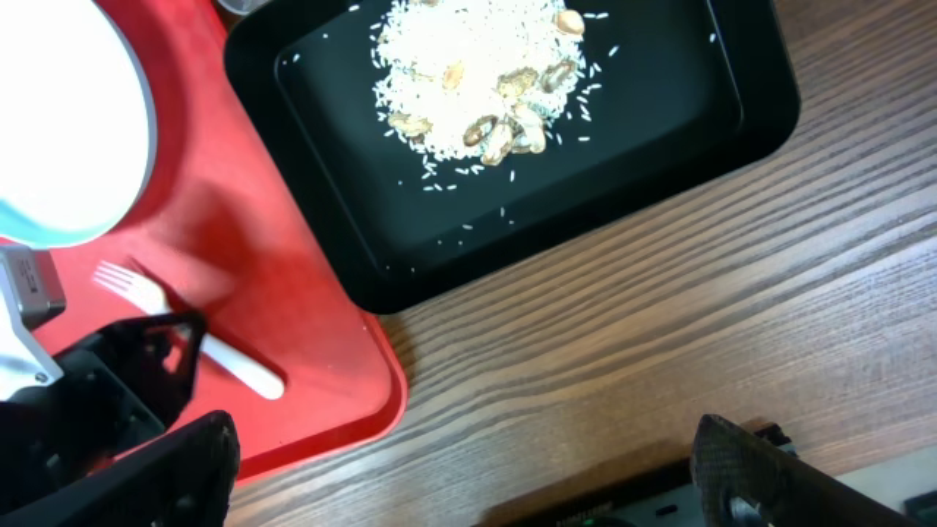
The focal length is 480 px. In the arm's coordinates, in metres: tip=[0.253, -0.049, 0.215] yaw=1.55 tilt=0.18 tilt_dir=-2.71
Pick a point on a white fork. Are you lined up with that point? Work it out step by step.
White fork: at (135, 287)
Spot straight below the gripper: (493, 225)
Offset right in the picture ≈ -0.262 m
Offset up in the picture ≈ -0.051 m
Picture right, in the arm's axes = (cos(yaw), sin(yaw)) = (cos(1.55), sin(1.55)) = (0.021, 1.000)
Picture up, in the arm's axes = (-sin(yaw), cos(yaw)) = (-1.000, 0.021)
Move = offset right × picture right + offset up × picture up = -0.262 × (0.021, 1.000) + (-0.051) × (-1.000, 0.021) = (0.045, -0.263) m
New position = tip + move = (0.253, -0.049) + (0.045, -0.263) = (0.298, -0.312) m
Distance to move = √(0.045² + (-0.263)²) = 0.267 m
Lined up (within 0.02 m)? 0.267 ≥ 0.02, so no
